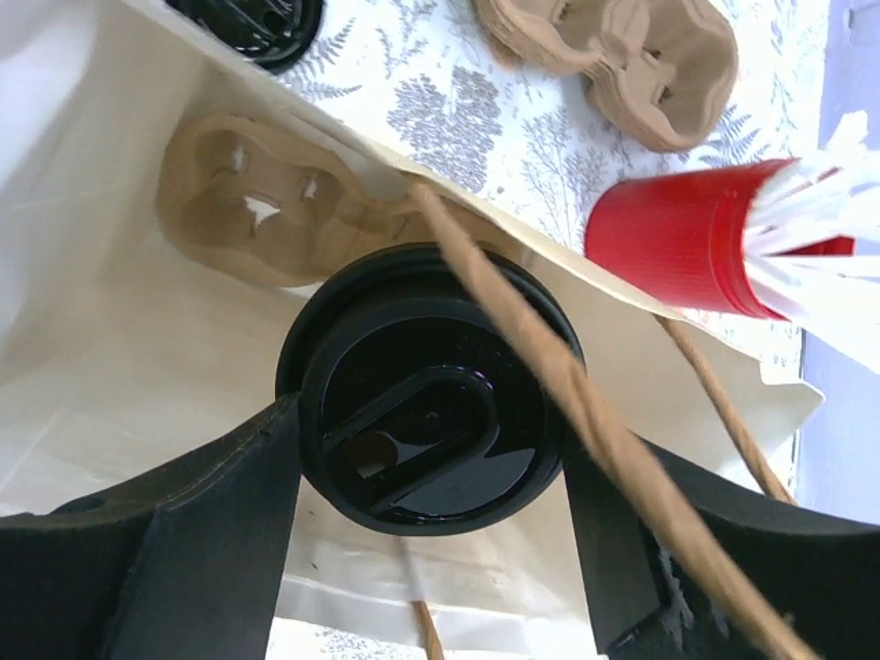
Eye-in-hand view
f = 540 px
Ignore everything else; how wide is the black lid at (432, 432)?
0.062 m
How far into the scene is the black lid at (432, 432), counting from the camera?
0.147 m
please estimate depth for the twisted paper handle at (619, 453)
0.102 m
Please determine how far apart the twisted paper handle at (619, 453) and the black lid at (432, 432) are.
0.058 m
